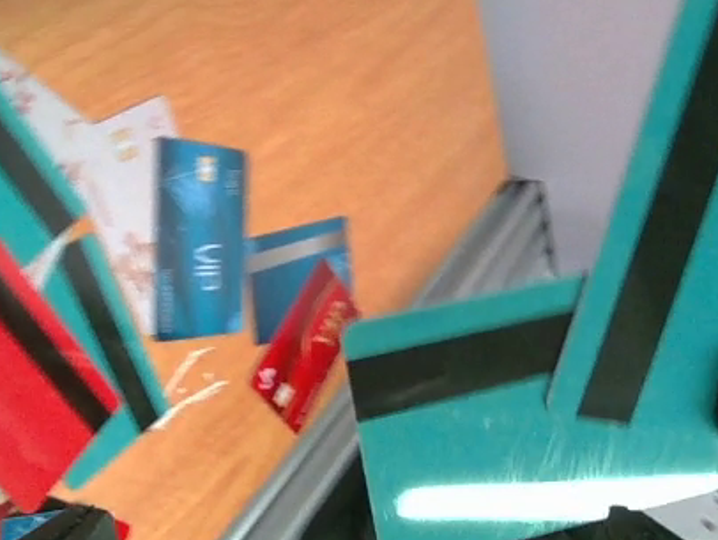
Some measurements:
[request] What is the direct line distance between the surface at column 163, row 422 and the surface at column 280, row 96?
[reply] Looks like 16.6 cm.
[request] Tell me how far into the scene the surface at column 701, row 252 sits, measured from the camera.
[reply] 12.8 cm.
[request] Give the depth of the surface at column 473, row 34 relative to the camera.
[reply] That's 52.2 cm.
